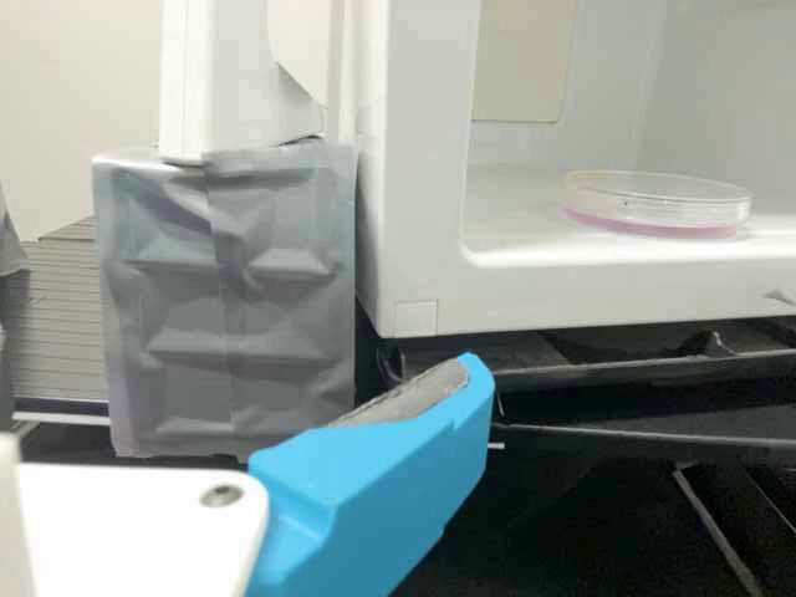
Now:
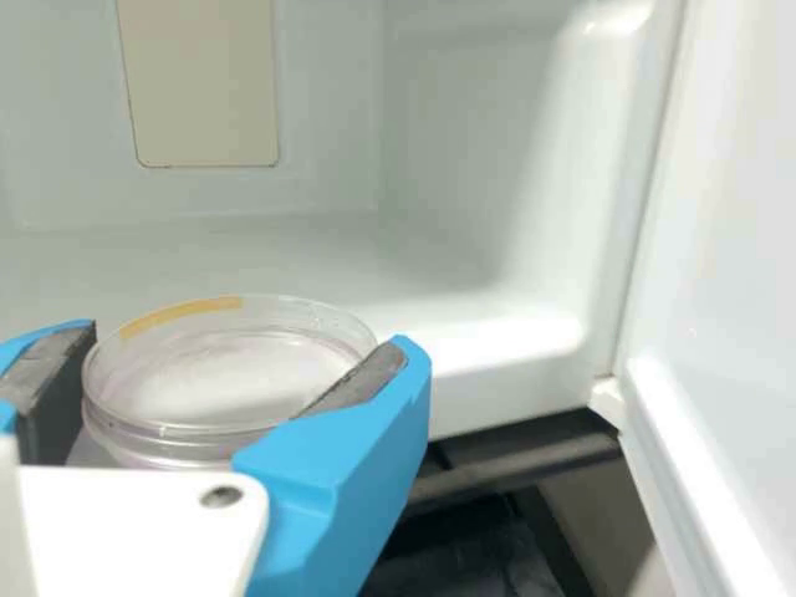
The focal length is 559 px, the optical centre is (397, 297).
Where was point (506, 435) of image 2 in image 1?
out of view
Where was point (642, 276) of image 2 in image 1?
out of view
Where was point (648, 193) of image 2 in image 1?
out of view
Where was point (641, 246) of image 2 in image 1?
out of view
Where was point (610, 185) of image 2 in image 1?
out of view
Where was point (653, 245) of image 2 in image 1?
out of view
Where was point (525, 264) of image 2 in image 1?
out of view
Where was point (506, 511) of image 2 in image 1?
out of view
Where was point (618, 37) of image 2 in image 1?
out of view
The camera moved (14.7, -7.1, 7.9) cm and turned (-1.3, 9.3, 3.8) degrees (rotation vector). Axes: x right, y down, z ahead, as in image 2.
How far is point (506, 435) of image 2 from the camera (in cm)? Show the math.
Match in image 1: out of view, so can't triangulate
Depth ≈ 25.4 cm
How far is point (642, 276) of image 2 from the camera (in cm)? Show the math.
Match in image 1: out of view, so can't triangulate
Depth ≈ 22.9 cm
